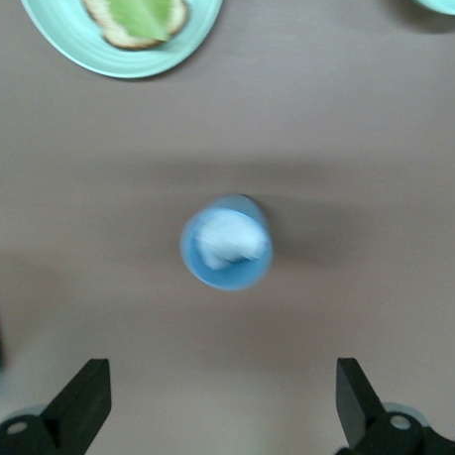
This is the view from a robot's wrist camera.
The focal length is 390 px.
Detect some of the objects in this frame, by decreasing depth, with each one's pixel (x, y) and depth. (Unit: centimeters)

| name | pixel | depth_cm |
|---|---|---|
| crumpled white tissue | [225, 239] | 38.9 |
| blue cup | [243, 275] | 38.0 |

